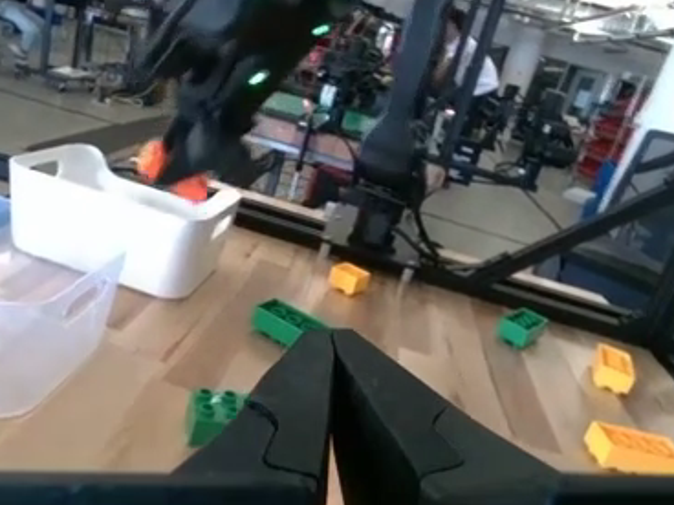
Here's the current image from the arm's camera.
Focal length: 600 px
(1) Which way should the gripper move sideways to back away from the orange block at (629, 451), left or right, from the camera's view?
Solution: Left.
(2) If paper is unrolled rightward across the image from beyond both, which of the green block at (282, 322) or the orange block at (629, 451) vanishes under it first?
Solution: The green block.
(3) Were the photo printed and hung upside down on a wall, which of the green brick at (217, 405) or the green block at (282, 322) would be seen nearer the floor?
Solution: The green block.
